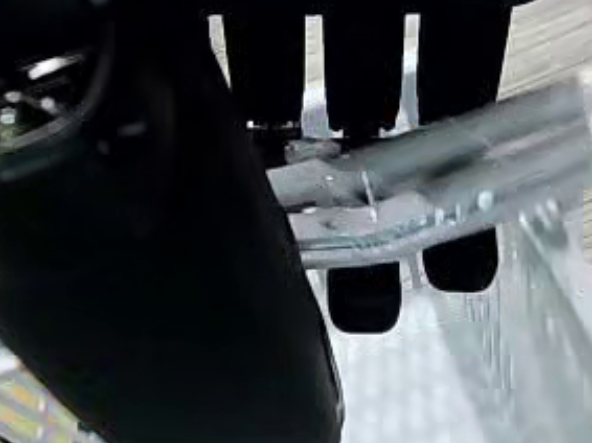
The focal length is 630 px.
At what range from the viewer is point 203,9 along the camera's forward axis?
6.6cm

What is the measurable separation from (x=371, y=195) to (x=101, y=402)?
2.04 inches

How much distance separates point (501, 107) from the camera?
107 mm

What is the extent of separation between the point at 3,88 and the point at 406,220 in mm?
65

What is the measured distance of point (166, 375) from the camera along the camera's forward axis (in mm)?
74

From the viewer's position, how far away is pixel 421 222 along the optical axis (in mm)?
103

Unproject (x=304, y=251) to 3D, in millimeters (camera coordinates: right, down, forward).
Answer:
(1, 5, 98)

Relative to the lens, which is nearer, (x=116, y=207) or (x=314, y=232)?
(x=116, y=207)

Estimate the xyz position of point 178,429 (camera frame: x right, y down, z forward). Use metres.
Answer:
(-0.015, 0.027, 0.083)

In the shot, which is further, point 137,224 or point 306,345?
point 306,345

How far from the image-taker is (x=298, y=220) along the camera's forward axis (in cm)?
9.8

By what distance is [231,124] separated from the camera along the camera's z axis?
0.217 ft

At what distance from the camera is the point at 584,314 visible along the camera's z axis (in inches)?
6.61

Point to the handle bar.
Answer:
(524, 141)

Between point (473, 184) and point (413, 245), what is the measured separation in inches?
0.57

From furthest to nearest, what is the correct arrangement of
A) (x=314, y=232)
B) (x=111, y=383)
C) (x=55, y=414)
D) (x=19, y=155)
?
(x=55, y=414) > (x=314, y=232) > (x=111, y=383) > (x=19, y=155)

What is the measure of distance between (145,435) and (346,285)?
0.06 m

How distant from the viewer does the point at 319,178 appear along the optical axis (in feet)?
0.32
